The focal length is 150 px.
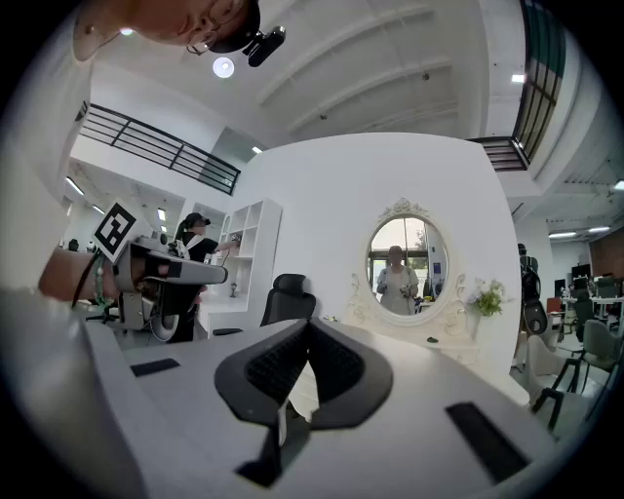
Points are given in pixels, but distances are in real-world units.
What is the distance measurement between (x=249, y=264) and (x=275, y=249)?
0.509 meters

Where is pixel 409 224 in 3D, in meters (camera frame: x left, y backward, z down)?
(-0.589, -0.803, -0.133)

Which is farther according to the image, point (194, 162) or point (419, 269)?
point (194, 162)

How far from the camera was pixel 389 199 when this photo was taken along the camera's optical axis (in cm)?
91.2

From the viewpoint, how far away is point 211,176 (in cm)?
317.5

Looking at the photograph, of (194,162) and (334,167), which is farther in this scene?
(194,162)

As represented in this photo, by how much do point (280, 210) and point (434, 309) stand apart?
164.1cm

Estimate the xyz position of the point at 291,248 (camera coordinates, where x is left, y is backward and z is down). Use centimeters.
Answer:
(20.9, -142.6, 1.7)

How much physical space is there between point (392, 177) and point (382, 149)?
0.331m

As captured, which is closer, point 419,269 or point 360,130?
point 419,269

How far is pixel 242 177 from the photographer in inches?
125.88

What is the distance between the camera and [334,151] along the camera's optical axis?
138.6 cm

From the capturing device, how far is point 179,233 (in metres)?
1.099

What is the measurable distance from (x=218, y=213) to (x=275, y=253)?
2.486m

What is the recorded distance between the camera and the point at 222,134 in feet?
11.577

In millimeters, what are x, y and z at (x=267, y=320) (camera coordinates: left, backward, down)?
(376, -1134, 620)

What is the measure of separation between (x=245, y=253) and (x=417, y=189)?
1.607 metres

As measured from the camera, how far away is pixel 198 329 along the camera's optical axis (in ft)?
3.543

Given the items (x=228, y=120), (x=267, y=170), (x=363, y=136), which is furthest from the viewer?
(x=228, y=120)

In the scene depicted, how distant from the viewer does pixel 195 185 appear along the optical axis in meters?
2.646

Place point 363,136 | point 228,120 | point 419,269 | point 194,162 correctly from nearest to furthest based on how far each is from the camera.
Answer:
point 419,269 < point 363,136 < point 194,162 < point 228,120

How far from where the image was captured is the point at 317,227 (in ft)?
4.208

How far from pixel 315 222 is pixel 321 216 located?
77 millimetres
